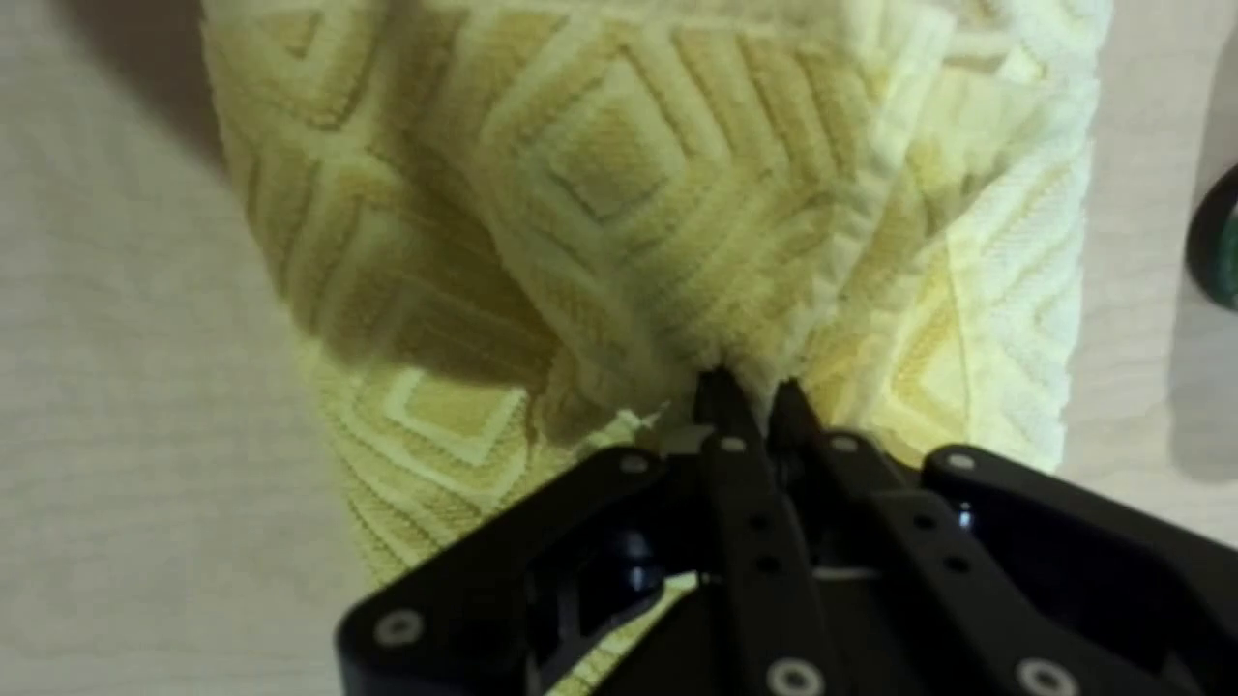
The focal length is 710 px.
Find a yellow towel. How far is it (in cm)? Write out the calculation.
Location: (619, 156)
Endpoints: (277, 291), (1081, 291)
Apparent size = 1081 - 277 = 804 px
Real size ≈ 18.3 cm
Depth = focal length × real size / apparent size = 710 × 18.3 / 804 = 16.2 cm
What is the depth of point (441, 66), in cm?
14.7
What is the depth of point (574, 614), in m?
0.11
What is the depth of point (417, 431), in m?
0.16
